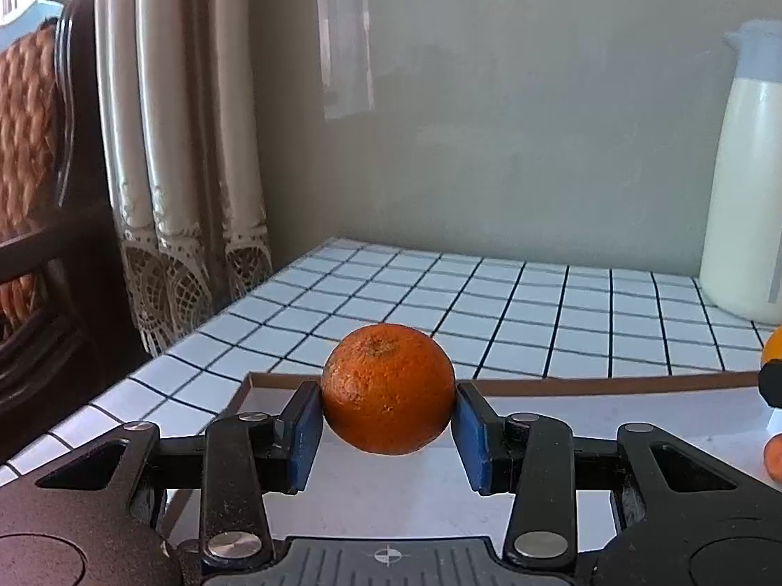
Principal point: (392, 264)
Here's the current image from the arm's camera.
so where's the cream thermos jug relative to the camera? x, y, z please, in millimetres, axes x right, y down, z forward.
(332, -67, 358)

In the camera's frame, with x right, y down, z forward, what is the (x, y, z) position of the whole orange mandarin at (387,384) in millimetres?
(-1, 30, 137)

